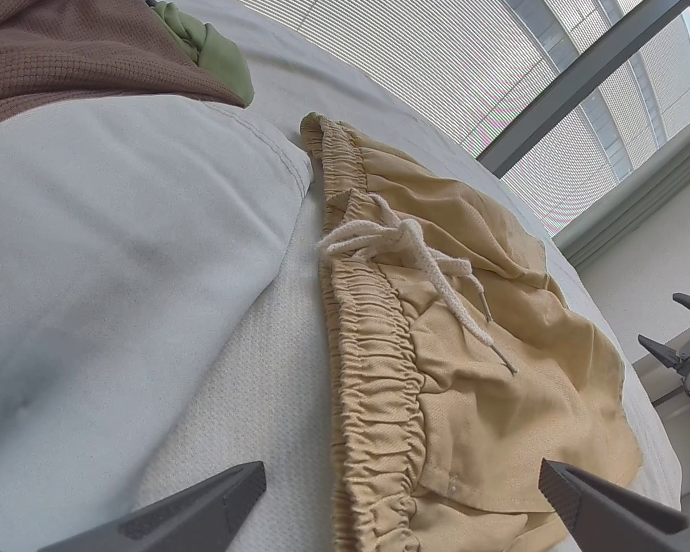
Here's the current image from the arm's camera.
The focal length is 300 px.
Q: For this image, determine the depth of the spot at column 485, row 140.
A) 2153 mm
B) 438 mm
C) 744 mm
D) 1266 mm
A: D
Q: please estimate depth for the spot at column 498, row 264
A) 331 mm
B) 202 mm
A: B
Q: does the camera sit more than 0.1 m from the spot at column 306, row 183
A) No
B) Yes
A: B
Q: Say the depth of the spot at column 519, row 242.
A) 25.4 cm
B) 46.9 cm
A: A
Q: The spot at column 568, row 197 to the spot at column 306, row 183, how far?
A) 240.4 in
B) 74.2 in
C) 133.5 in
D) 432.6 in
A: B
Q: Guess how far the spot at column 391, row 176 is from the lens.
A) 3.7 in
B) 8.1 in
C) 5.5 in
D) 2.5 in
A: B
